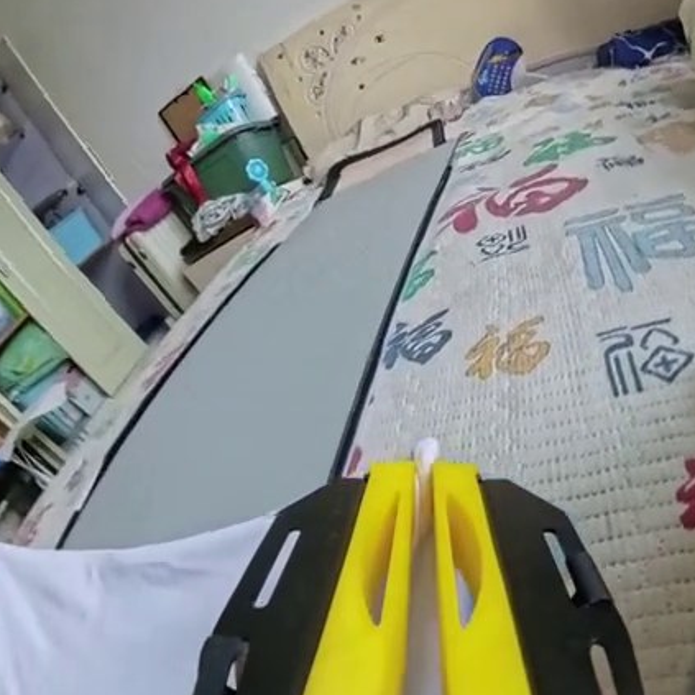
Measured in 3D, the distance from the spot at pixel (286, 76) to the spot at pixel (597, 73) is 1.77 meters.
The spot at pixel (465, 115) has a depth from the camera of 1.95 meters.
The spot at pixel (367, 207) sits deeper in the scene than the spot at pixel (574, 403), by 0.98 meters.
From the look of it, the spot at pixel (197, 174) is 2.78 meters from the camera.
Of the spot at pixel (597, 73) and the spot at pixel (508, 375), the camera is closer to the spot at pixel (508, 375).
The distance separating the spot at pixel (465, 115) and the spot at pixel (574, 403) is roughly 1.94 meters.
Straight-line distance, the spot at pixel (367, 207) to the spot at pixel (197, 174): 1.85 meters.
The z-distance from the camera to the spot at pixel (286, 76) is 2.70 meters.
